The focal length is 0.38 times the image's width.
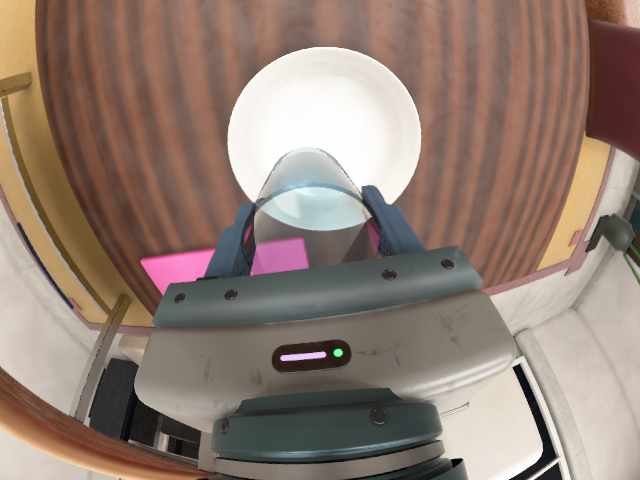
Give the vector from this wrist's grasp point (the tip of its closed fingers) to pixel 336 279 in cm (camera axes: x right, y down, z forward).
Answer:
(1.2, 3.5, -8.9)

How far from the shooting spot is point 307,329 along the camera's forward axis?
2.33 inches

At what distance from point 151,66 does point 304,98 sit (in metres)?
0.186

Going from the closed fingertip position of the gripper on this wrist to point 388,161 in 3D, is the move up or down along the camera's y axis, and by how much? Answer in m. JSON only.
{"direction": "up", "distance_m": 0.063}

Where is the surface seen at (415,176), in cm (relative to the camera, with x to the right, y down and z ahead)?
(12.1, -8.1, 28.3)

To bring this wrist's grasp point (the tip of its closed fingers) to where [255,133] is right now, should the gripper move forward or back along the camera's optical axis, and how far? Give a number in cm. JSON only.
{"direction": "forward", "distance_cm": 6.1}

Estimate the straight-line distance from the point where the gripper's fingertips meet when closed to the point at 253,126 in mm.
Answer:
121

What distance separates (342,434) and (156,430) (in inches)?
103.00

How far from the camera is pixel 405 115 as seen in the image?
0.654 feet

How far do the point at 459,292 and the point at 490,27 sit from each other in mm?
337

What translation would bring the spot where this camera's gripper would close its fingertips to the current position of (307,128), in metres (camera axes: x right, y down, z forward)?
(-0.006, -0.095, 0.074)

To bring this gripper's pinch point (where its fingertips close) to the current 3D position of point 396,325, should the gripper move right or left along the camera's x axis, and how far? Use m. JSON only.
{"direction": "right", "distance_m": 0.027}

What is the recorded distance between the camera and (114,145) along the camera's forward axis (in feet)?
0.719

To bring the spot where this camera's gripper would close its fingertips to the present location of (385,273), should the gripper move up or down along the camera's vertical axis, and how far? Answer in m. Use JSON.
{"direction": "down", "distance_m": 0.033}

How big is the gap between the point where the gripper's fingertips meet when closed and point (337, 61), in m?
0.137

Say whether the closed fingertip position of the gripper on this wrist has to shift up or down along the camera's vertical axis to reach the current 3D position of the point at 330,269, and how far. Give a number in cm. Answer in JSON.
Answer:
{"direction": "down", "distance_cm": 3.3}

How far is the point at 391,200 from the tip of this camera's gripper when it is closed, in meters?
0.114

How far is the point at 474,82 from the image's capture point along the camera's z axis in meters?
0.207

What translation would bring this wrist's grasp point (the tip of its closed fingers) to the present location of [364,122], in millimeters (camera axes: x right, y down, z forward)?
(55, -102, 72)

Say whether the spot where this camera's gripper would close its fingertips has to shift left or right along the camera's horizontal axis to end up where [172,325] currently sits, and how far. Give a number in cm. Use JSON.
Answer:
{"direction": "left", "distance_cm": 4.1}
